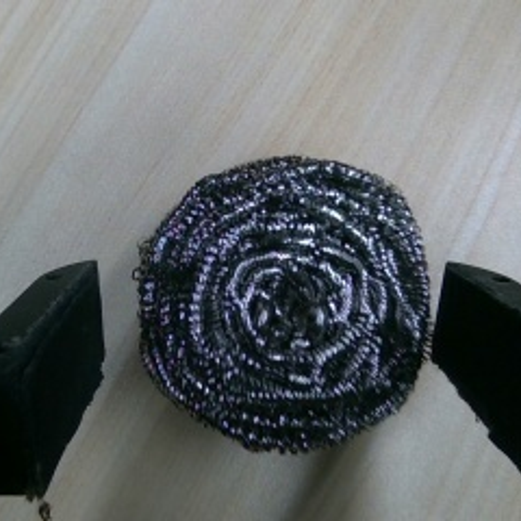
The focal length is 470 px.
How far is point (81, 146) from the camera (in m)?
0.127
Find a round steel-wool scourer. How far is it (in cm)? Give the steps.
Pixel: (281, 274)
Opposite edges: (276, 159), (292, 450)
Apparent span = sqrt((292 - 276)^2 + (450 - 159)^2) = 291 px
Physical span ≈ 5.5 cm
Depth = focal length * physical span / apparent span = 470 * 5.5 / 291 = 8.9 cm
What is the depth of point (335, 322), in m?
0.083
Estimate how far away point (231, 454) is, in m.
0.118
